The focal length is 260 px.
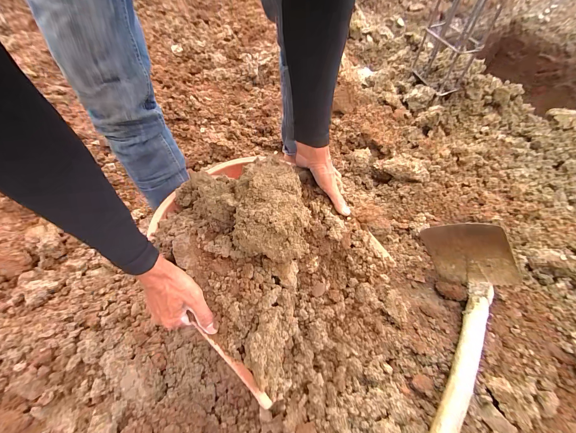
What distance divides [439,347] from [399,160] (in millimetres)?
498

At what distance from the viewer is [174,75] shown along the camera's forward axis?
107.5 centimetres

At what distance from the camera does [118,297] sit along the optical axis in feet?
2.02

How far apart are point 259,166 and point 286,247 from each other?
0.17 metres

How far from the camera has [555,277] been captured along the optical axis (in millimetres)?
620

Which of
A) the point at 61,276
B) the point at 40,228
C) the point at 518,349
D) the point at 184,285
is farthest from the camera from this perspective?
the point at 40,228

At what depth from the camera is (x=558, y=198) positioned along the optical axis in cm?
73.2

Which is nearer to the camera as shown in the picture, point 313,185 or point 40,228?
point 313,185

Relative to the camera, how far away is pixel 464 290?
2.130 feet

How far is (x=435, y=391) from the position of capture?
527mm

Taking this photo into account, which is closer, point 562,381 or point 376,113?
point 562,381

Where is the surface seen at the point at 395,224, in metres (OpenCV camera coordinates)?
(0.315, 0.023, 0.757)

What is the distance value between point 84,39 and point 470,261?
2.764ft

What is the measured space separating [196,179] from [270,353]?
1.105ft

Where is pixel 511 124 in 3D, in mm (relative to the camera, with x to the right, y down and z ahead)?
(782, -321, 902)

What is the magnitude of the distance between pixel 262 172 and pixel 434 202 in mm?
584

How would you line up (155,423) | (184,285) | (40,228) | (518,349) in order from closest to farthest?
1. (184,285)
2. (155,423)
3. (518,349)
4. (40,228)

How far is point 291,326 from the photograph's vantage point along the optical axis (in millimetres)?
395

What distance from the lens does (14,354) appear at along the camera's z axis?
534mm

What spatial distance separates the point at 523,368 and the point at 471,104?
32.29 inches

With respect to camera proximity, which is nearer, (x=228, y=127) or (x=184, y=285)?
(x=184, y=285)

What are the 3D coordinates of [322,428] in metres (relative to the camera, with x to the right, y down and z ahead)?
(0.061, 0.377, 0.460)

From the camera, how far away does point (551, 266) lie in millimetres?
623
